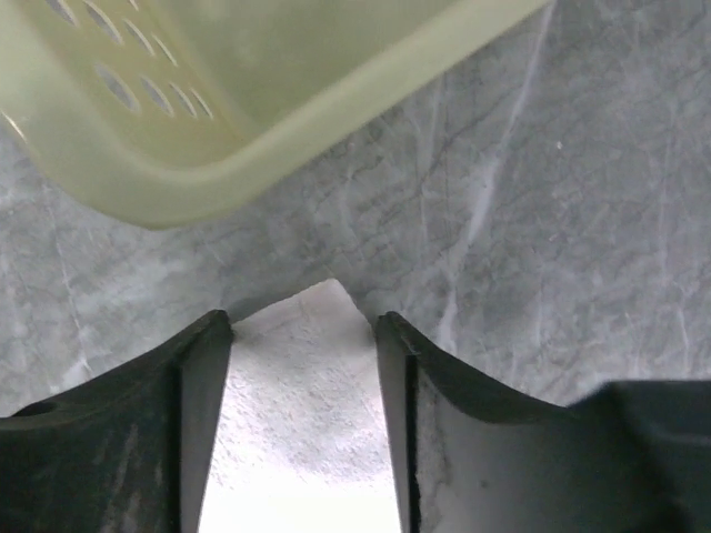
* **distance camera to pixel 177,28:** 0.127 m.
* **distance camera to pixel 448,290:** 0.156 m.
* **range pixel 448,290 to pixel 177,28:** 0.110 m.
